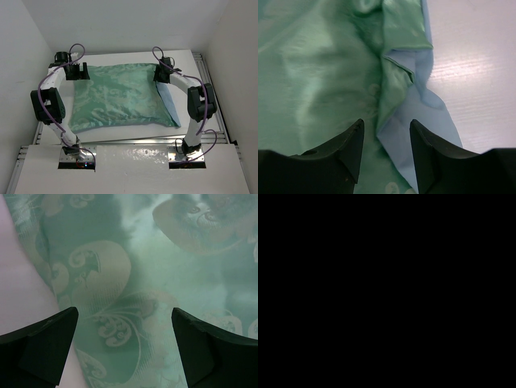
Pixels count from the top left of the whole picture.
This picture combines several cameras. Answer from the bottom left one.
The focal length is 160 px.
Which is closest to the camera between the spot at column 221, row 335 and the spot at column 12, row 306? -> spot at column 221, row 335
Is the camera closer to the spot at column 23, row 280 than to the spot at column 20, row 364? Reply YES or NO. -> NO
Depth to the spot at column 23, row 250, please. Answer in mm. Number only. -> 216
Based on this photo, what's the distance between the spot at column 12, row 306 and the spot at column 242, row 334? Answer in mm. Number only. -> 355
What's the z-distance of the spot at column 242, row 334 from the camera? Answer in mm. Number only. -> 245
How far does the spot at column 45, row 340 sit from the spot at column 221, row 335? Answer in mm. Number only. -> 99
